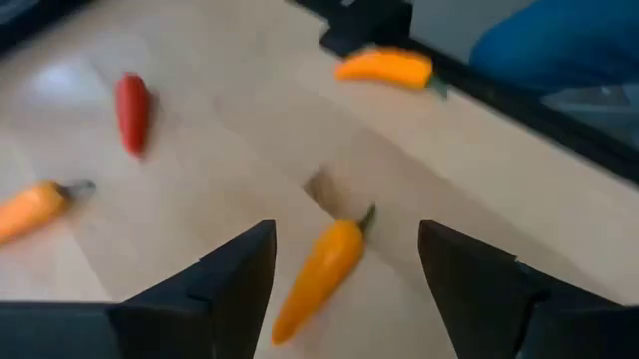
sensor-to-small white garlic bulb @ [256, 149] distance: Not visible.
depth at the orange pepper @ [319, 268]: 12.3 centimeters.
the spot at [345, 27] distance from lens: 18.7 centimeters.
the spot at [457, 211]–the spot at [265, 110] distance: 11.0 centimeters.
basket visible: Nope.
